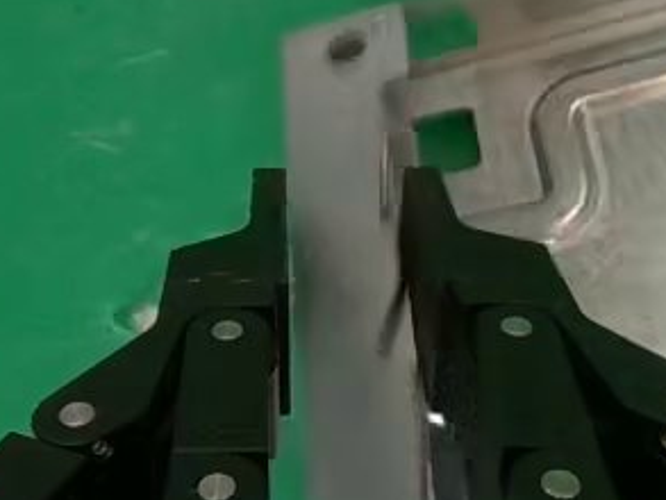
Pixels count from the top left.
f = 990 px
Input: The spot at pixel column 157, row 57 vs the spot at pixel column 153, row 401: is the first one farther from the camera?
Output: yes
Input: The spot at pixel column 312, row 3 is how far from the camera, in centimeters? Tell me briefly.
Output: Somewhere near 21.2 cm.
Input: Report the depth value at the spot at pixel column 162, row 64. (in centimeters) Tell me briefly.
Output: Somewhere near 22.3 cm.
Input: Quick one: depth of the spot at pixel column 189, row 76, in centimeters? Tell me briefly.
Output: Maybe 22.0 cm.
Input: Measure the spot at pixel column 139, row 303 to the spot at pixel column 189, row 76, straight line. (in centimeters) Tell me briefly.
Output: Straight line: 5.3 cm.
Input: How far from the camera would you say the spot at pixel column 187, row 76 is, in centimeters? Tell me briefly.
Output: Depth: 22.0 cm.
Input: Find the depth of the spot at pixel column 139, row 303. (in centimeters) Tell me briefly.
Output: 20.7 cm, roughly.
